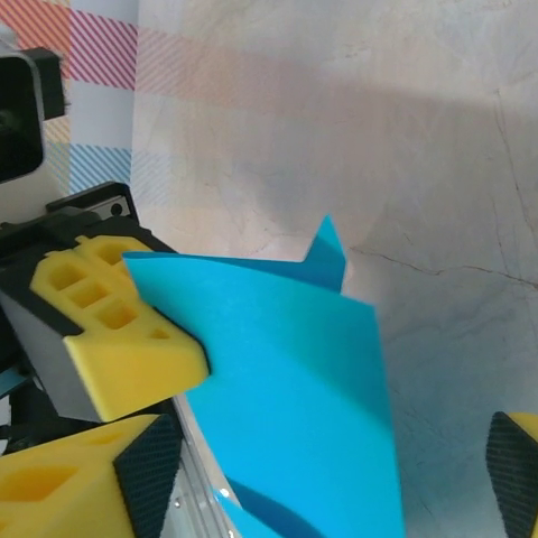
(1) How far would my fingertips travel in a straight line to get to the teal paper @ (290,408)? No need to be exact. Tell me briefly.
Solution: I'd put it at 0.03 m.
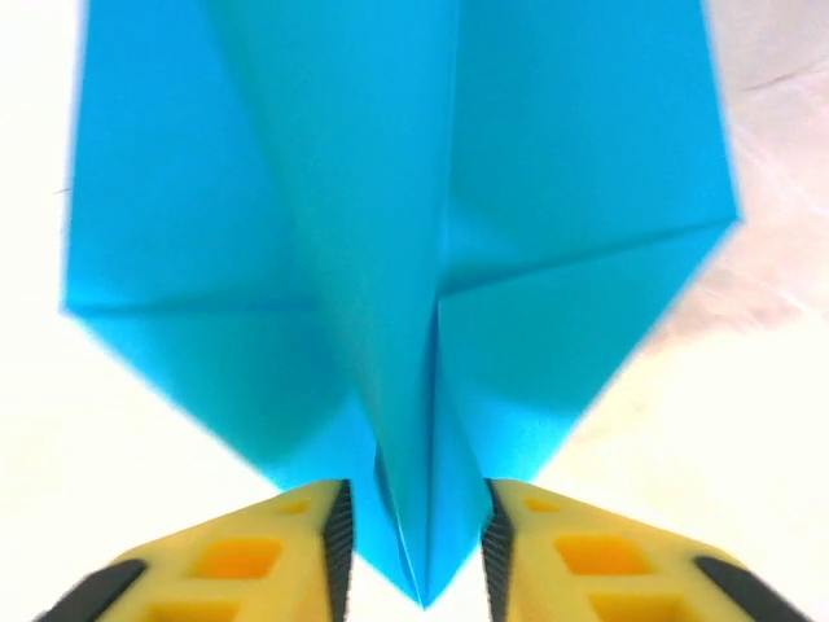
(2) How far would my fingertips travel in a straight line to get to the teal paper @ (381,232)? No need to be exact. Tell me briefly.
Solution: I'd put it at 0.05 m.
